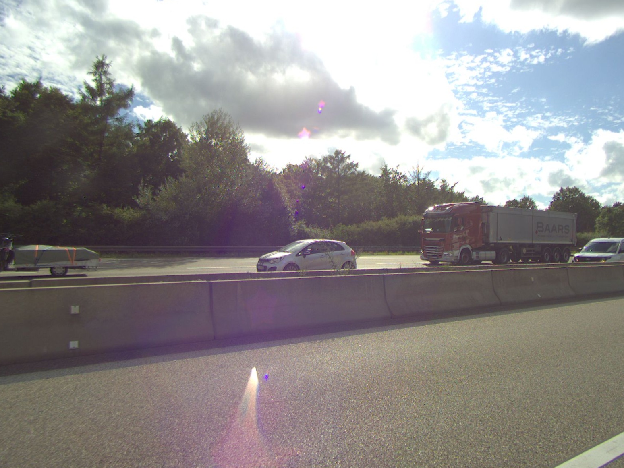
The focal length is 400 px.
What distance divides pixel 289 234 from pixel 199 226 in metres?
9.13

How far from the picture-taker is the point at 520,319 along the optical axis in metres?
7.51

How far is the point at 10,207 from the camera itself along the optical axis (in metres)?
26.8

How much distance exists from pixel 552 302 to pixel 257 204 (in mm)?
28802

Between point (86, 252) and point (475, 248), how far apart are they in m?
22.0

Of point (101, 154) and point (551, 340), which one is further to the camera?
point (101, 154)

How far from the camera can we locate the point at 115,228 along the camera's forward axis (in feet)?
101

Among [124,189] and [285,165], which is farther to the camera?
[285,165]

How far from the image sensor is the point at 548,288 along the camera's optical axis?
36.2ft

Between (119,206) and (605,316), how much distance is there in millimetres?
32053

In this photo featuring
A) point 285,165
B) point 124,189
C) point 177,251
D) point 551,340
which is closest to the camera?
point 551,340

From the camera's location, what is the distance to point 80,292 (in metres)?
4.95

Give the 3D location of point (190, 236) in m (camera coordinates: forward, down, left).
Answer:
(33.52, 0.19, 10.42)

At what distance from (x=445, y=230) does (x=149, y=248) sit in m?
22.7

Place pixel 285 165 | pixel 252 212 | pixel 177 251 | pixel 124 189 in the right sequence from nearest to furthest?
1. pixel 177 251
2. pixel 252 212
3. pixel 124 189
4. pixel 285 165

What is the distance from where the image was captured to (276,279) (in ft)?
21.4

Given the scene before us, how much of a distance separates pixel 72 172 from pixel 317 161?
4312 cm

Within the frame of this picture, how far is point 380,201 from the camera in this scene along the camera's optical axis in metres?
71.7

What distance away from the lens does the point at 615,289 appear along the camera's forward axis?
497 inches

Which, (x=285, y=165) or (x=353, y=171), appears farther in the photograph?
(x=285, y=165)

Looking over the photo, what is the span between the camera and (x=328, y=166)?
63.7 metres

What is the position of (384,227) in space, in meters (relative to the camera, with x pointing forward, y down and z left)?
(47.10, -0.69, -8.39)

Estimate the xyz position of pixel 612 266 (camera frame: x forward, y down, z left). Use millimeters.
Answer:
(13474, 1006, -9734)
